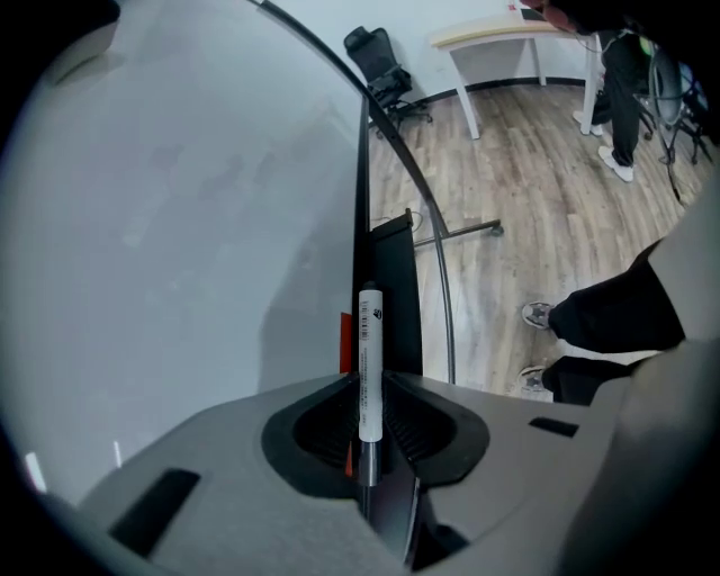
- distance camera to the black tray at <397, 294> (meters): 0.131
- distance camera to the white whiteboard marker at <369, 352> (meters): 0.109
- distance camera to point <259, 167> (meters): 0.078
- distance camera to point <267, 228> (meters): 0.081
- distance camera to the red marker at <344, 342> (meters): 0.121
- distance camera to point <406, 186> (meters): 1.199
